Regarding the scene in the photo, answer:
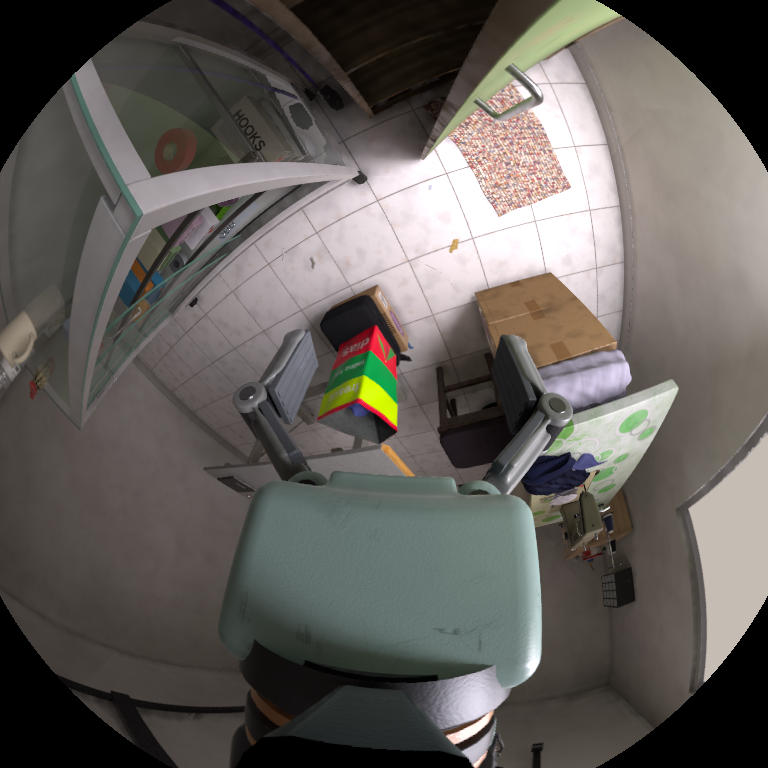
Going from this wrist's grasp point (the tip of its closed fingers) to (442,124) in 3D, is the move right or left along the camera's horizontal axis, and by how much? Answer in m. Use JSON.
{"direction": "right", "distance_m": 0.061}

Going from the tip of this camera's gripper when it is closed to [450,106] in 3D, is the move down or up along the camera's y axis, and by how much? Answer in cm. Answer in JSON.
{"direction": "up", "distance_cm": 23.6}

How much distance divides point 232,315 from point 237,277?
10.28 inches

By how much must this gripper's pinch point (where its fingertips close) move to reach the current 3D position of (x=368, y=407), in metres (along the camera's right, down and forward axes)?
(-0.059, 0.092, 0.694)

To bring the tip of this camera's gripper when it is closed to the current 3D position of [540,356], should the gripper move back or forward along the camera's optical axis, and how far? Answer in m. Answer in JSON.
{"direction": "forward", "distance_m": 0.581}

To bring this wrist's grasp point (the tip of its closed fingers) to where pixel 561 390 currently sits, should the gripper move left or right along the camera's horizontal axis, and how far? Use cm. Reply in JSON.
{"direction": "right", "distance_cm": 48.1}

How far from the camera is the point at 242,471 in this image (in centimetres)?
102.6

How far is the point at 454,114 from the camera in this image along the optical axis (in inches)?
6.08

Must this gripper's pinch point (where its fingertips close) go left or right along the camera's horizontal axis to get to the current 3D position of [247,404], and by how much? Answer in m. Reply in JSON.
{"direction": "left", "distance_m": 0.064}

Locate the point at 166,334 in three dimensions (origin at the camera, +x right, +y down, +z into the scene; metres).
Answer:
(-1.604, -0.365, 1.464)

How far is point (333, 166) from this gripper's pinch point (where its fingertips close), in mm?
660

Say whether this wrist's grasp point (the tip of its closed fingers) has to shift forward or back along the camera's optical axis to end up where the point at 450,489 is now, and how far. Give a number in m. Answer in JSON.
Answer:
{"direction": "back", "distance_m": 0.075}

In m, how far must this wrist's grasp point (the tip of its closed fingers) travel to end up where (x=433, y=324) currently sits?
1.207

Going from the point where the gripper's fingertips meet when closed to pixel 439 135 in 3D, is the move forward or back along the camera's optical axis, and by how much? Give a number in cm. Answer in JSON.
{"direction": "forward", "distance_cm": 13.1}

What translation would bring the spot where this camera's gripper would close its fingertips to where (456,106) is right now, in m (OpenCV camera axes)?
(0.053, -0.225, -0.002)

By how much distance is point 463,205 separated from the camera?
0.861 m

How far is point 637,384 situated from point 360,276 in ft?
5.478

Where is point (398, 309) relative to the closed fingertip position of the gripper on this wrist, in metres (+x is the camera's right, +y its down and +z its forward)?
(0.060, -0.343, 1.111)

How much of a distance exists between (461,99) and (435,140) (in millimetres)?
279

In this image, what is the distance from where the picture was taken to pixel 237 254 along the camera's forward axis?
0.926 metres
